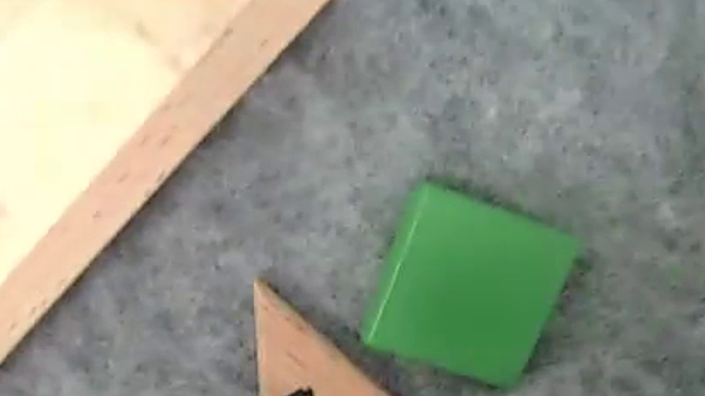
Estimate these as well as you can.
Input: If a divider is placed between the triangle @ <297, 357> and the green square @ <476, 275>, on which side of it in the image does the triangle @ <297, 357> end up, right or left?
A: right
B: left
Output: B
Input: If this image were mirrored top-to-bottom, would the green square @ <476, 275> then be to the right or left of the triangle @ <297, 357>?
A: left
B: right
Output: B
